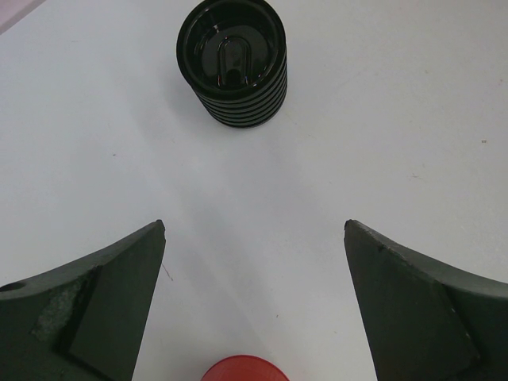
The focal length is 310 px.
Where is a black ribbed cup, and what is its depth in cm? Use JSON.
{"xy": [232, 40], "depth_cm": 27.2}
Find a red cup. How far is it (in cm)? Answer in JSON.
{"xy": [246, 368], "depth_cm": 29.1}
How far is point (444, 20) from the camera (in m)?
0.312
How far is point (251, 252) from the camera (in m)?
0.319
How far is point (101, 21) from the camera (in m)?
0.386
